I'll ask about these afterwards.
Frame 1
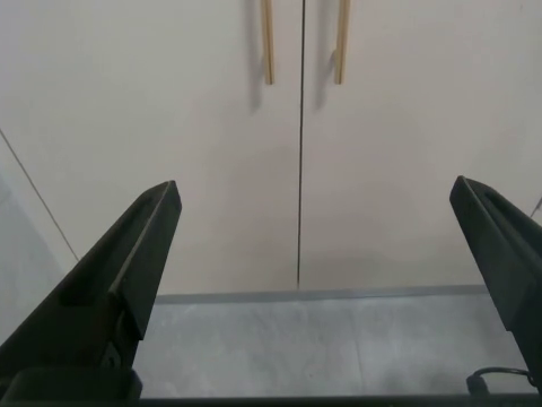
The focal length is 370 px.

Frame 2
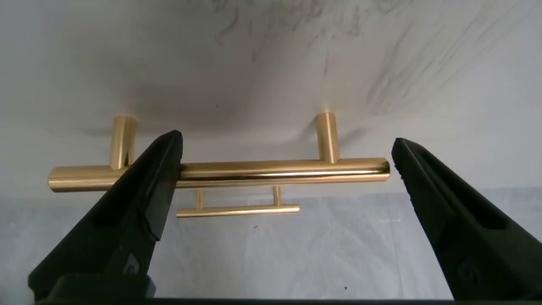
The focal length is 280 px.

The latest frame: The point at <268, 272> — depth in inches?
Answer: 18.1
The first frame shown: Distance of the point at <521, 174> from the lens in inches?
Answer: 20.7
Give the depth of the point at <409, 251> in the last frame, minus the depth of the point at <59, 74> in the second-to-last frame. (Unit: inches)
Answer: 3.0
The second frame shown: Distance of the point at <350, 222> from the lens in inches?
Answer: 19.1
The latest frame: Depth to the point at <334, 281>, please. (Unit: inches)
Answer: 18.2
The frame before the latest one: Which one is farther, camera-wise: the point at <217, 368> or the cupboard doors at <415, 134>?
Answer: point at <217, 368>
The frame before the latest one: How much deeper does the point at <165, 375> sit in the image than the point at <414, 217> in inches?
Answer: 4.4
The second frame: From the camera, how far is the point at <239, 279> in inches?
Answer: 17.9
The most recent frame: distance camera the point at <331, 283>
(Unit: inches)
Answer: 18.2
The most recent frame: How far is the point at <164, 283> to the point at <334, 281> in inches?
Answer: 11.0
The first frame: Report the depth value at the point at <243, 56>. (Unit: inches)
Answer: 16.2
